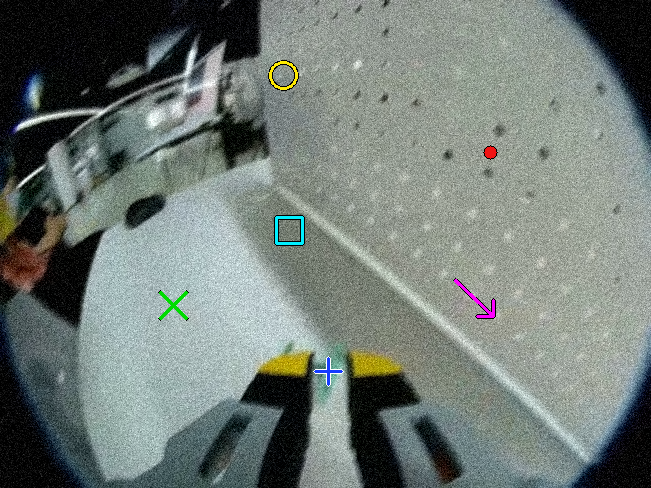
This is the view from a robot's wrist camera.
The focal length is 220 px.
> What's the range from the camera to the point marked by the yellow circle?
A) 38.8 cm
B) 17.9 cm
B)
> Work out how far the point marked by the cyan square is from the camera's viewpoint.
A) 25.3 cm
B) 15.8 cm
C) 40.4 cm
A)
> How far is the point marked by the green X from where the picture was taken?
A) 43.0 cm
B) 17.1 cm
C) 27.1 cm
B)
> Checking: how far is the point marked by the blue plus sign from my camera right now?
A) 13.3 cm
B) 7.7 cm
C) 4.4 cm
A)
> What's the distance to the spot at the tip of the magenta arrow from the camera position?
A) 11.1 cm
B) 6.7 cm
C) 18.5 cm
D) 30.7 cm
A)
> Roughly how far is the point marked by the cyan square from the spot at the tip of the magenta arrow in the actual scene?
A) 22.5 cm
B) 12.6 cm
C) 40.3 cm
A)
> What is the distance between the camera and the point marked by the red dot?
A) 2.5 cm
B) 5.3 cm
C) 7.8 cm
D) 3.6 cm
C)
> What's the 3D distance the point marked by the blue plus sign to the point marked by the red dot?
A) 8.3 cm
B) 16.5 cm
B)
